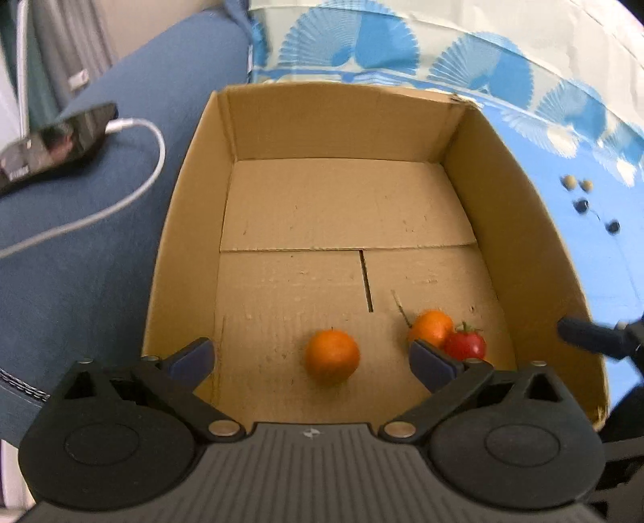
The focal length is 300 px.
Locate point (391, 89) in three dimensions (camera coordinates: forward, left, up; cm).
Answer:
(26.9, -8.1, 19.0)

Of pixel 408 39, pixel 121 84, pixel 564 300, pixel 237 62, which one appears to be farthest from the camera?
pixel 408 39

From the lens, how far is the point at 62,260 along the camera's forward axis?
13.8cm

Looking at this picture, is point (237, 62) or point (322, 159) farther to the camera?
point (237, 62)

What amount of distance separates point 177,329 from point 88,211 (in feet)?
0.327

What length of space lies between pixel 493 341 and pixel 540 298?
0.206ft

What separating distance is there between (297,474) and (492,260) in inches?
11.51

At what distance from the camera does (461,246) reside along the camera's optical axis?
290 millimetres

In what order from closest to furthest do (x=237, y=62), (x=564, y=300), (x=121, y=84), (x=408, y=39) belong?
1. (x=564, y=300)
2. (x=121, y=84)
3. (x=237, y=62)
4. (x=408, y=39)

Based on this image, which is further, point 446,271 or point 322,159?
point 322,159

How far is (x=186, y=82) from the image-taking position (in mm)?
266

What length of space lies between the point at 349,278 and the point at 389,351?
76 mm

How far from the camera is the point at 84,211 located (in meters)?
0.151

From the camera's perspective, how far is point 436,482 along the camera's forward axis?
0.042 m

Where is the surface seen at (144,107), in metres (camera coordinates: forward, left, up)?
(0.217, 0.158, 0.151)

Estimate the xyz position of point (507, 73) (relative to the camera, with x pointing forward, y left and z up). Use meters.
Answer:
(0.443, -0.421, 0.426)

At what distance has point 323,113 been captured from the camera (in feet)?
0.957

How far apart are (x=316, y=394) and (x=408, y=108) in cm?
29.9

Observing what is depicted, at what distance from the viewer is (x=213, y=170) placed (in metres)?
0.258

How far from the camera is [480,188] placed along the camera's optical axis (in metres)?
0.278

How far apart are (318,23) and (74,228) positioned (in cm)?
53.6

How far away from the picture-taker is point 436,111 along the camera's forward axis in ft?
0.928

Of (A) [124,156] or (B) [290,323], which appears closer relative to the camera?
(A) [124,156]
